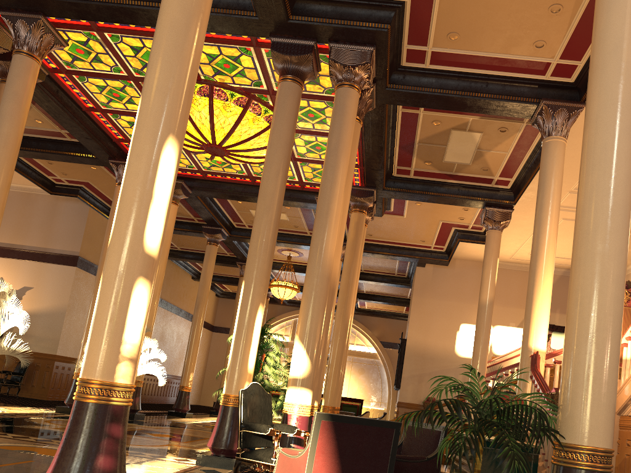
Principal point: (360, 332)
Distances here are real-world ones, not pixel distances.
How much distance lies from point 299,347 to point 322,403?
490 centimetres

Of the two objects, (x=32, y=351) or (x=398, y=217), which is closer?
(x=398, y=217)

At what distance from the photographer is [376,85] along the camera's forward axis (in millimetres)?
8296

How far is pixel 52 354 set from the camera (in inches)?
617

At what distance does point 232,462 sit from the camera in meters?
6.66

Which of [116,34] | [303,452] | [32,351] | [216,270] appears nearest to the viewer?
[303,452]

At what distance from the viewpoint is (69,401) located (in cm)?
1173

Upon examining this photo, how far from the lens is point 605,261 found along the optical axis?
3500 millimetres

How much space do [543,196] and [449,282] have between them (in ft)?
32.6

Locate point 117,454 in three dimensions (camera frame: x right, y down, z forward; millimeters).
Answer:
(-1580, 814, 3547)

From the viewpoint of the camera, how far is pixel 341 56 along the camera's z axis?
7.39 metres

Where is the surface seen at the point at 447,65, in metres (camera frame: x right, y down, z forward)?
(1.30, -4.01, 8.07)

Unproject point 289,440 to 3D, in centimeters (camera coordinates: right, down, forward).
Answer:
(-83, 136, 675)

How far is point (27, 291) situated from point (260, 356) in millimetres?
11680

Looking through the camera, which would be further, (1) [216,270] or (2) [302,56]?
(1) [216,270]

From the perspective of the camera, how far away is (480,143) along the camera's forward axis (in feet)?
33.5

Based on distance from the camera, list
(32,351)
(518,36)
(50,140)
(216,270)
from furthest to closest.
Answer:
(216,270) > (32,351) > (50,140) > (518,36)

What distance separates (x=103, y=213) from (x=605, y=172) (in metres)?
16.9

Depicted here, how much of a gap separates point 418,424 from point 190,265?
22.1 meters

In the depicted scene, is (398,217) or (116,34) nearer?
(116,34)

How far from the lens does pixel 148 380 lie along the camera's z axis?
871 inches

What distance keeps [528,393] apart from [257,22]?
6.41 m

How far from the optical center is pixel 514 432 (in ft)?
10.9
